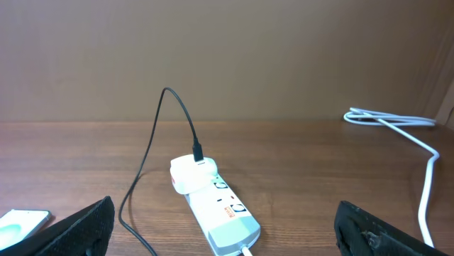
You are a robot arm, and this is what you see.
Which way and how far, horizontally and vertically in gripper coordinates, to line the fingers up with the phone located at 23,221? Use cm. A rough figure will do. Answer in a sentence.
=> In the end effector's frame, pointing the fingers straight at the phone located at 23,221 calls for a shift of 28 cm left and 18 cm down.
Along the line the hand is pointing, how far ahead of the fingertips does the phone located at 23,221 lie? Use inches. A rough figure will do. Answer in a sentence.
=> Moving straight along its axis, the tool tip reaches the level of the phone located at 23,221 after 6 in.
